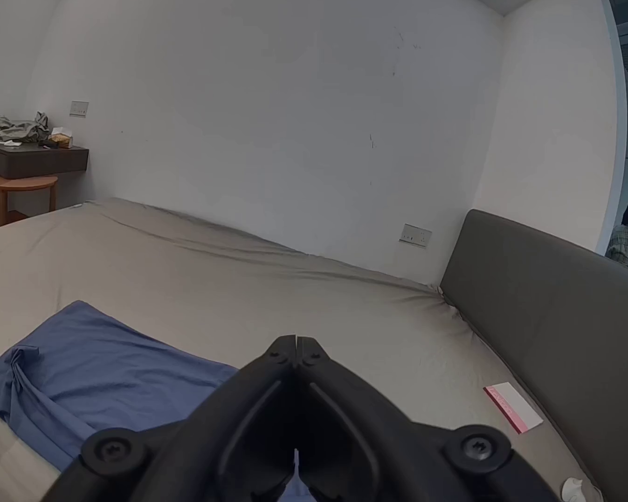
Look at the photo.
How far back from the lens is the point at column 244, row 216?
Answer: 132.7 cm
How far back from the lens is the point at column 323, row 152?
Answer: 124.4 cm
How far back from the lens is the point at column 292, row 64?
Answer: 109.3 cm
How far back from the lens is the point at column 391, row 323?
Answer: 93.5 cm
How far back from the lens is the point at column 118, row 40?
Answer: 94.0 cm
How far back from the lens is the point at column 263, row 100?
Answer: 114.7 cm
